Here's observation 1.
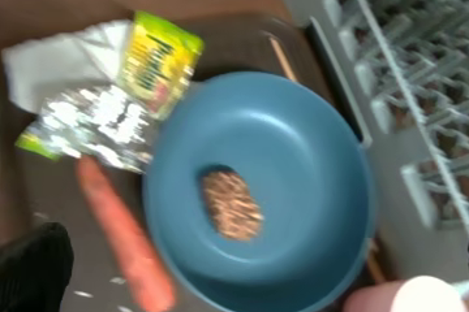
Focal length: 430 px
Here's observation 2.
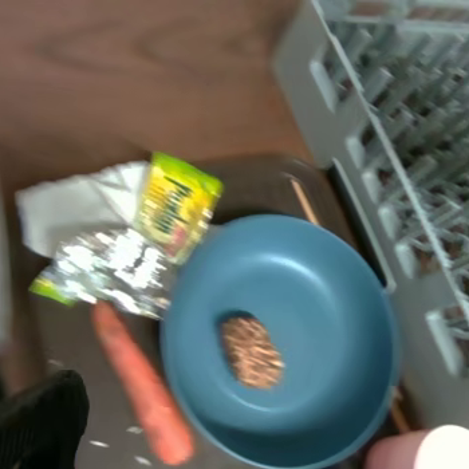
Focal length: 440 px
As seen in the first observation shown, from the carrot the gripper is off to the right.
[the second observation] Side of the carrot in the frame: left.
